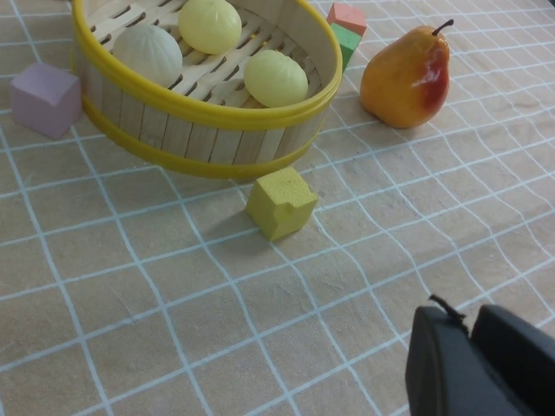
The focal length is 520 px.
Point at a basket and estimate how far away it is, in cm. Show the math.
Location: (195, 126)
Edges: (82, 89), (336, 89)
Size in pixels = 336 - 82 = 254 px
Real size ≈ 19.5 cm
Distance from the camera = focal length * real size / size in pixels = 520 * 19.5 / 254 = 39.9 cm
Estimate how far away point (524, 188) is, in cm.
50.8
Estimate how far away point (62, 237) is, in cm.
33.1
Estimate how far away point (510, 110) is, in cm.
59.8
